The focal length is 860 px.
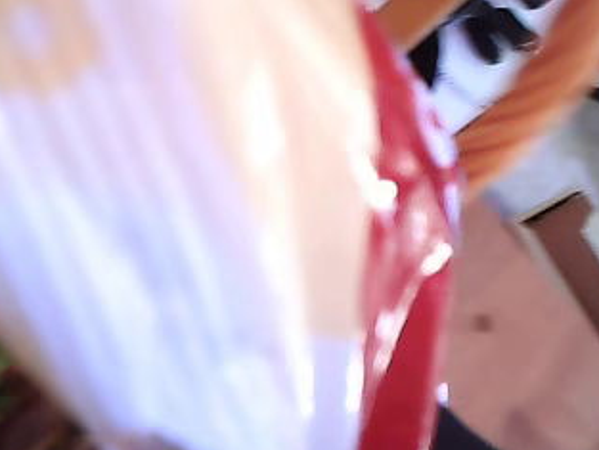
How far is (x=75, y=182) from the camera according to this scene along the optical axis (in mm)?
66

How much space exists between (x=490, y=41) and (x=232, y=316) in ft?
4.432

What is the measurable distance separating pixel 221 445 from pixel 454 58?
48.87 inches

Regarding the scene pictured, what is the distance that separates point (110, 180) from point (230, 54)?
0.014 m

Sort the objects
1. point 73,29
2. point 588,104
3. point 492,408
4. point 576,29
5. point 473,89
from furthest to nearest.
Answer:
point 588,104, point 473,89, point 492,408, point 576,29, point 73,29

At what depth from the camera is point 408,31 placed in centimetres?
49.2

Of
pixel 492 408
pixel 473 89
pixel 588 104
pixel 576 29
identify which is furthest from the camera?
pixel 588 104

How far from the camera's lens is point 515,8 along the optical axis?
1.458m

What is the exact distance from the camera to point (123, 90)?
0.219 feet

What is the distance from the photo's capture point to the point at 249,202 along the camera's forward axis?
7.1 cm

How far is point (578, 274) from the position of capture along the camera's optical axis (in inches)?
71.99

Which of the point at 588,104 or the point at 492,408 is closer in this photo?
the point at 492,408

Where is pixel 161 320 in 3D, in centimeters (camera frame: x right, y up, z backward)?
(-1.1, -0.8, -6.9)

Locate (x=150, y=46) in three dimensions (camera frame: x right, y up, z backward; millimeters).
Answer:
(-12, 14, -67)

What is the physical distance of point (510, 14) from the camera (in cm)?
143.9

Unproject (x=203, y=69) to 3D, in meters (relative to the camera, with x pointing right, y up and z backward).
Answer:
(-0.008, 0.012, -0.069)

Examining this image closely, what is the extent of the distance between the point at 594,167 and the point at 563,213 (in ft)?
1.401

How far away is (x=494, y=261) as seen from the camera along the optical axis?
0.473 m

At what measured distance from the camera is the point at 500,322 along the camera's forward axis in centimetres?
44.8

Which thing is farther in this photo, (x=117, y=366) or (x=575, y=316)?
(x=575, y=316)

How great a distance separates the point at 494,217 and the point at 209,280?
440mm

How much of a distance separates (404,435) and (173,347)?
0.023 m
